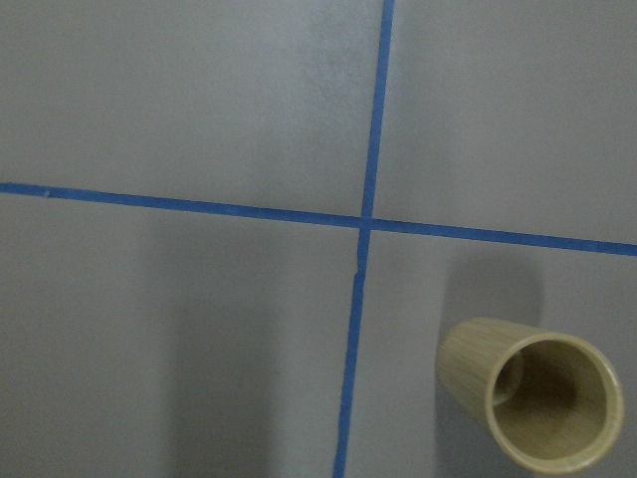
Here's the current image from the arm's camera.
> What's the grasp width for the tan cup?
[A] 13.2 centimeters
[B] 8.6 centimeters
B
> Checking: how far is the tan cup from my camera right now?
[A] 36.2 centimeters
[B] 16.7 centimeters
A
